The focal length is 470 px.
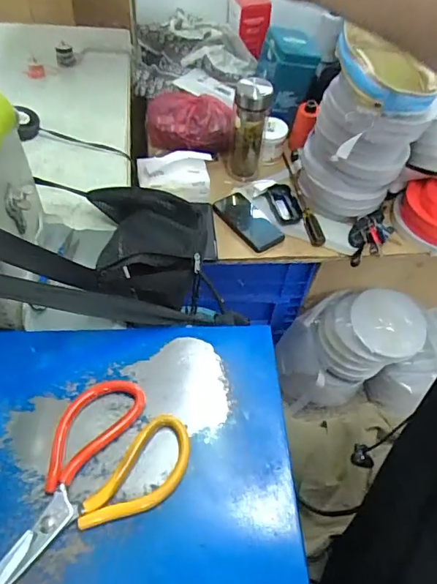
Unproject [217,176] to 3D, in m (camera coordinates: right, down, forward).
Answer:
(-0.003, -0.271, 1.103)

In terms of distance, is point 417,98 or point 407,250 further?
point 407,250

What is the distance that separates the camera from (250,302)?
1.110 metres

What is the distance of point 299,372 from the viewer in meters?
1.130

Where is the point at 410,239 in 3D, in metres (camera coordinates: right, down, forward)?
(0.396, -0.108, 0.966)

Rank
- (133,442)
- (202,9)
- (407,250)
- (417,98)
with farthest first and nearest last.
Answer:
(202,9)
(407,250)
(417,98)
(133,442)

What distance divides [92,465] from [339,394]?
2.957 feet

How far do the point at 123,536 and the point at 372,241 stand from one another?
78.1cm

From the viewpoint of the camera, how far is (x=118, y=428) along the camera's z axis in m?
0.401

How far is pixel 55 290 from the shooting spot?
40.6 cm

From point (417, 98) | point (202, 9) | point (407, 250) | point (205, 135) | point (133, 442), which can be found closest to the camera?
point (133, 442)

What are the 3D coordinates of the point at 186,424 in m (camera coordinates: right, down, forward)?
(-0.028, 0.116, 0.410)

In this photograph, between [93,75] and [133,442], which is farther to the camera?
[93,75]

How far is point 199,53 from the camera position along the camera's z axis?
1.223 meters

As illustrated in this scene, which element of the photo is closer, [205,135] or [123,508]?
[123,508]

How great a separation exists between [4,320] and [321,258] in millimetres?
665

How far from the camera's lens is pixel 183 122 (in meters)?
1.074

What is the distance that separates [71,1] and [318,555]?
3.269 feet

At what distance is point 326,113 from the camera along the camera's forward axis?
0.958 metres

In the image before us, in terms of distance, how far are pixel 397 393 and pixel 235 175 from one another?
665 mm

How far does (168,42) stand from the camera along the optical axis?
1218 millimetres

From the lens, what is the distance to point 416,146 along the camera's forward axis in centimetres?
96.1

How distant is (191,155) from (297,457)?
634 mm
